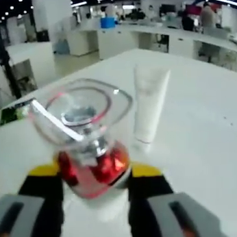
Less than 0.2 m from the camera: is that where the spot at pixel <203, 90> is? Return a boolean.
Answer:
false
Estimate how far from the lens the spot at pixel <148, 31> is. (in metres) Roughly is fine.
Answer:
2.09 m
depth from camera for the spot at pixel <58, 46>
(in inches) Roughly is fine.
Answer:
142 in
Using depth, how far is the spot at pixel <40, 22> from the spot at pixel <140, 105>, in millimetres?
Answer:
4893 mm
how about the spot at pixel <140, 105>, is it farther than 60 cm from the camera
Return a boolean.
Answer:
false
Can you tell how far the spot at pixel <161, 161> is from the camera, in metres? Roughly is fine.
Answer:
0.28 m
